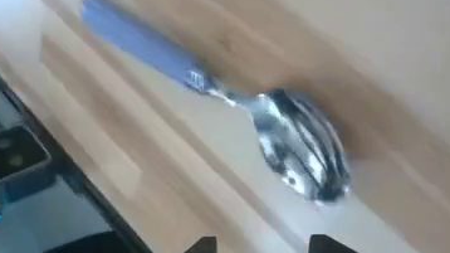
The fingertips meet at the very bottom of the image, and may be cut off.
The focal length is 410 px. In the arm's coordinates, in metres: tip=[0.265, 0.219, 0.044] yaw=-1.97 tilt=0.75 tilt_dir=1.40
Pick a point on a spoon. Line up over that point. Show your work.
Spoon: pixel (297, 137)
Spot straight below the gripper: (335, 195)
Offset right in the image ≈ -0.018 m
Offset up in the image ≈ 0.014 m
Image right, in the arm's axes = (cos(yaw), sin(yaw)) = (cos(-1.97), sin(-1.97)) = (-0.389, -0.921)
Image up, in the arm's axes = (-sin(yaw), cos(yaw)) = (0.921, -0.389)
Move = offset right × image right + offset up × image up = -0.018 × (-0.389, -0.921) + 0.014 × (0.921, -0.389) = (0.020, 0.011) m
New position = tip + move = (0.265, 0.219) + (0.020, 0.011) = (0.285, 0.230) m
Distance to move = √(0.020² + 0.011²) = 0.023 m
Lined up before moving (within 0.02 m)? 0.023 ≥ 0.02, so no
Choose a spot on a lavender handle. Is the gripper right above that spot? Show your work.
Lavender handle: pixel (111, 22)
Spot straight below the gripper: (335, 195)
Offset right in the image ≈ -0.134 m
Offset up in the image ≈ 0.039 m
Image right, in the arm's axes = (cos(yaw), sin(yaw)) = (cos(-1.97), sin(-1.97)) = (-0.389, -0.921)
Image up, in the arm's axes = (-sin(yaw), cos(yaw)) = (0.921, -0.389)
Move = offset right × image right + offset up × image up = -0.134 × (-0.389, -0.921) + 0.039 × (0.921, -0.389) = (0.088, 0.108) m
New position = tip + move = (0.265, 0.219) + (0.088, 0.108) = (0.353, 0.327) m
Distance to move = √(0.088² + 0.108²) = 0.139 m
Lined up (within 0.02 m)? 0.139 ≥ 0.02, so no
